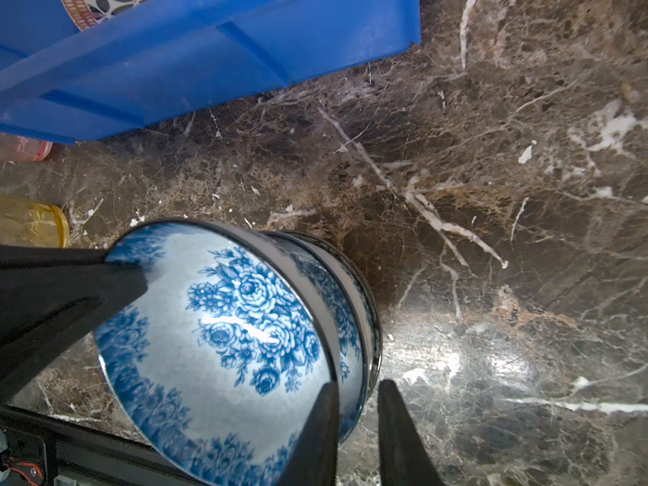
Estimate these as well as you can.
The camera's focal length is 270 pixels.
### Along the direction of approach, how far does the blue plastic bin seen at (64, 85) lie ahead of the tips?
Roughly 5.0 in.

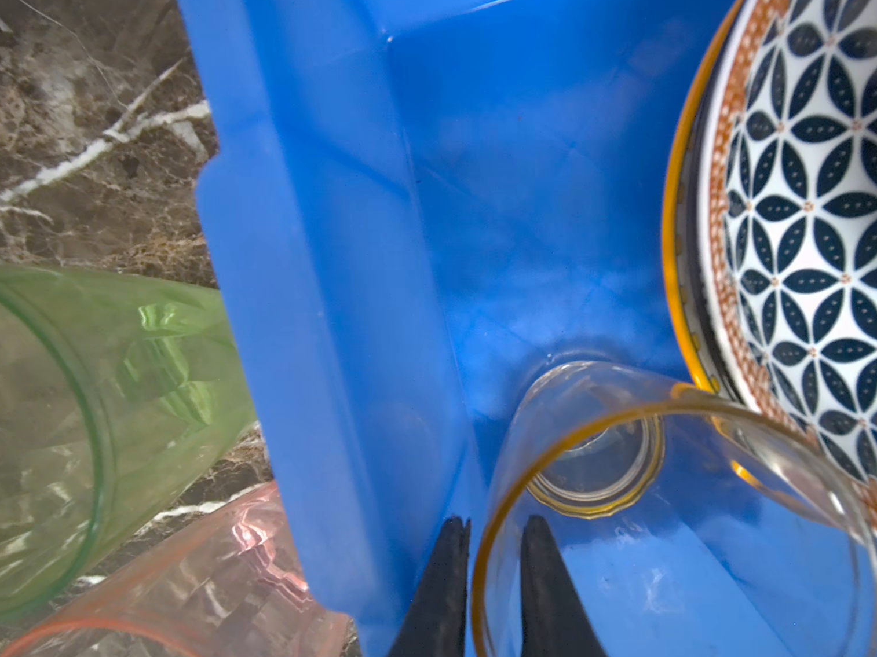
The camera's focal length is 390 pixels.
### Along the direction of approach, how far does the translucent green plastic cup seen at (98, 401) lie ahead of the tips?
Roughly 0.5 in.

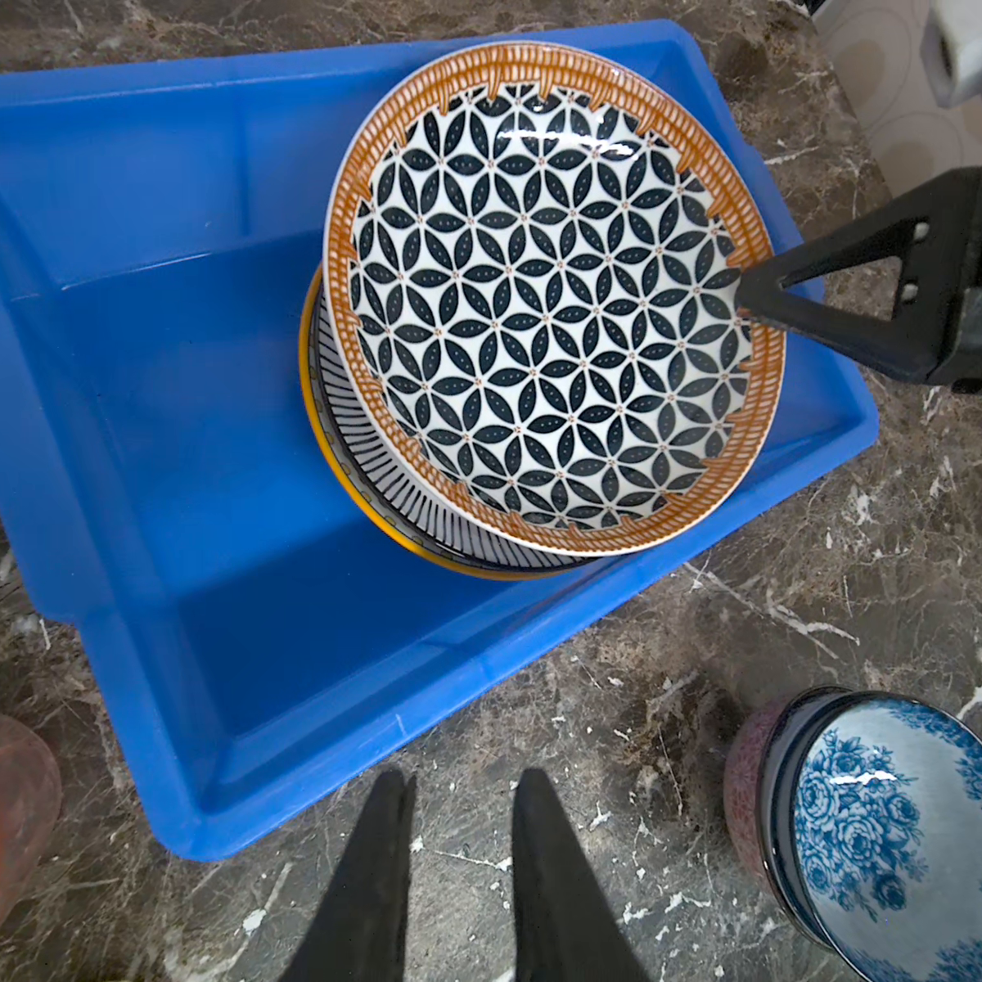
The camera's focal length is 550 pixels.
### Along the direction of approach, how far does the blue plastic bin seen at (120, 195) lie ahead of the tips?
Roughly 7.8 in.

